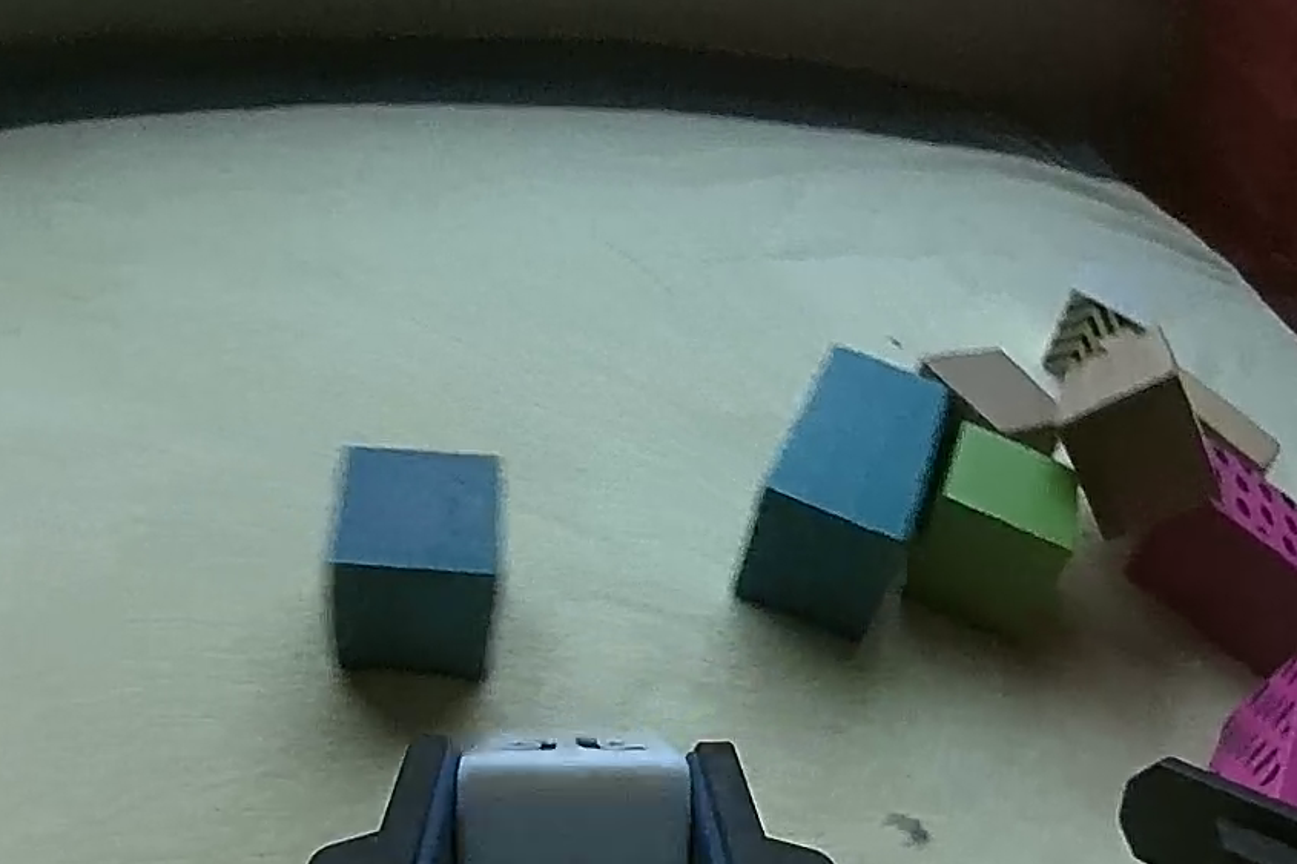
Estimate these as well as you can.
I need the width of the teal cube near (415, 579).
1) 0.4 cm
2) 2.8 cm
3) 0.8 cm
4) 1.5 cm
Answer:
2
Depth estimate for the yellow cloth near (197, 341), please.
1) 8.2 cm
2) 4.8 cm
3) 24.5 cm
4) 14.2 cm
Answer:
3
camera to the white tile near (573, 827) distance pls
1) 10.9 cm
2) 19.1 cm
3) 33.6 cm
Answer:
1
